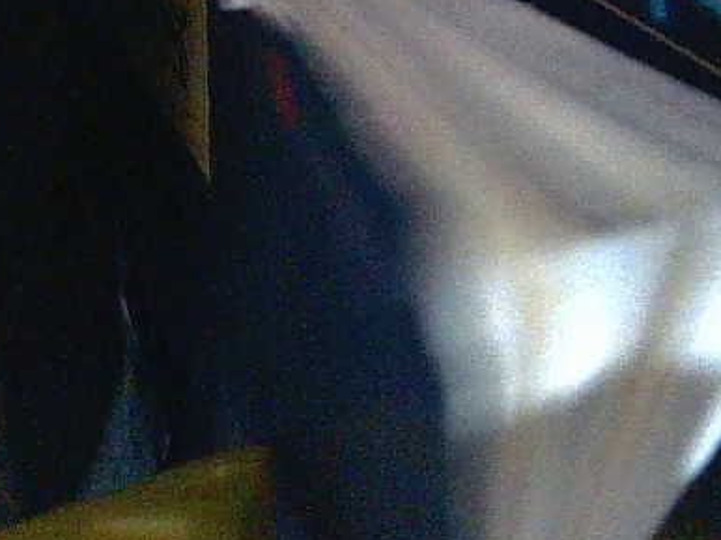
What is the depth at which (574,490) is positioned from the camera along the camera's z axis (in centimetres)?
6.2

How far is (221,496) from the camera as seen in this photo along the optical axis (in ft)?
0.258

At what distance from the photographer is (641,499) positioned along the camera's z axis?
2.49 inches

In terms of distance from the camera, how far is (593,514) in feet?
0.204

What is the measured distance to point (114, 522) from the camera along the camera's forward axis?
0.074 metres

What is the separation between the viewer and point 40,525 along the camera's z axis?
72 mm
